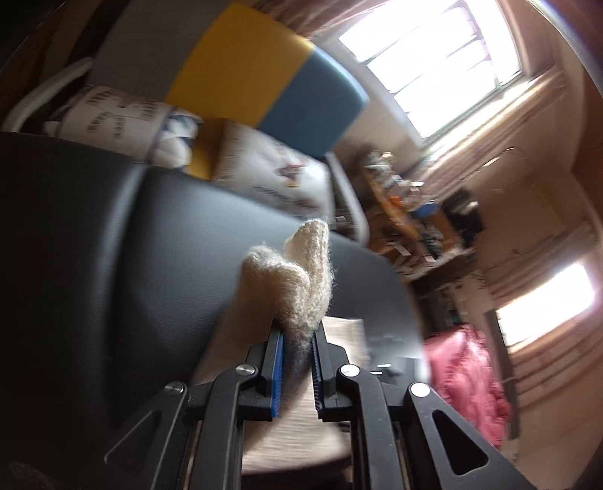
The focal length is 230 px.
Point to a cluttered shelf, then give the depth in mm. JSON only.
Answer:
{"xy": [407, 203], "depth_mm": 1530}

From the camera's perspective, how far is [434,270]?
2632 mm

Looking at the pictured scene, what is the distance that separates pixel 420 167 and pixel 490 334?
2.21m

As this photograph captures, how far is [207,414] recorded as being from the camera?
53 millimetres

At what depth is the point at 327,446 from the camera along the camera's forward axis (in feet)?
0.89

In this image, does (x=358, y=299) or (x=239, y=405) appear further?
(x=358, y=299)

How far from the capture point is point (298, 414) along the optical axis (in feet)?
0.91

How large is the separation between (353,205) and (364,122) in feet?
2.33

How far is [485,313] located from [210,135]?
3191 mm

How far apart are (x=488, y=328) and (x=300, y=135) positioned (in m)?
2.94

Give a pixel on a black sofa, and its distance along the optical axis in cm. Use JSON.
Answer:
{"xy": [112, 264], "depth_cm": 23.1}

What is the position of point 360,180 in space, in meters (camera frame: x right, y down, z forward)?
(0.454, -0.579, 1.534)

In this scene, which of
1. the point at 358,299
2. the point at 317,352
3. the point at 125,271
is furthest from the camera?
the point at 358,299

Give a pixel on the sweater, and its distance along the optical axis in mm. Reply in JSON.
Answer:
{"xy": [297, 286], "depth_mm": 119}

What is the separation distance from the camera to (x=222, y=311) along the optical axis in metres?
0.31

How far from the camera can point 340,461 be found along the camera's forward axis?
0.27m

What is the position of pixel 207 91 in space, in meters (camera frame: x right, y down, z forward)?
(-0.314, -0.609, 0.621)

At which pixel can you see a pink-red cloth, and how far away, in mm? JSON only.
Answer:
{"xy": [463, 381], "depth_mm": 913}

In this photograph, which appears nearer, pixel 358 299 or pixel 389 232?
pixel 358 299

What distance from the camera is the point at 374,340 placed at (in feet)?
1.75

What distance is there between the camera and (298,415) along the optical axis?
276 millimetres
